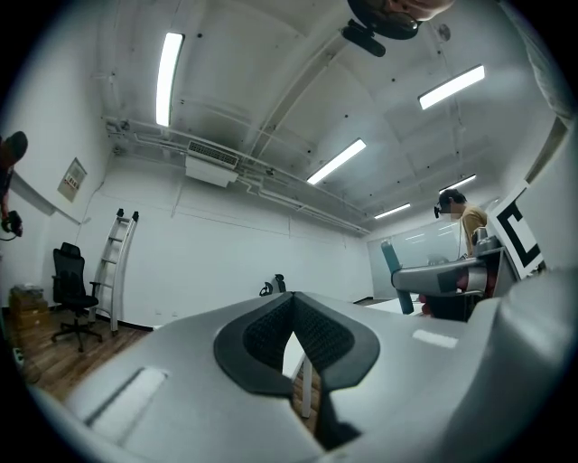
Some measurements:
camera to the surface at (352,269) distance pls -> 20.32 metres
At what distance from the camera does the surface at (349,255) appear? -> 20.77 metres
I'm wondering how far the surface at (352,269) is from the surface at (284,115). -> 21.35 metres
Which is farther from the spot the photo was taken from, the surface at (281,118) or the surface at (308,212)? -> the surface at (308,212)
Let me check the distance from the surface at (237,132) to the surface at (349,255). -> 21.11 metres
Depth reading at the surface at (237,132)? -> 9.18 metres
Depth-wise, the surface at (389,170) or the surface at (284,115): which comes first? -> the surface at (284,115)
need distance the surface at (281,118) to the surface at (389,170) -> 13.76 metres
